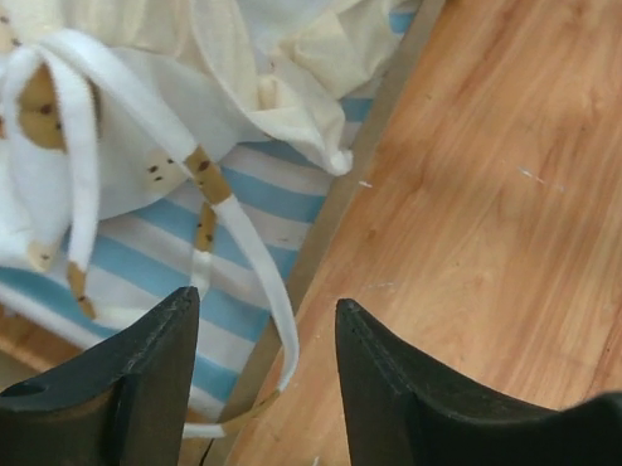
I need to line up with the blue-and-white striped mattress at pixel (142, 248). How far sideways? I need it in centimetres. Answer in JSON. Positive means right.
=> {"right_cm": -7.8}
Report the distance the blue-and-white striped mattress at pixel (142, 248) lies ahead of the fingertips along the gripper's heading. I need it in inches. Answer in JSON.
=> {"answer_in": 4.2}
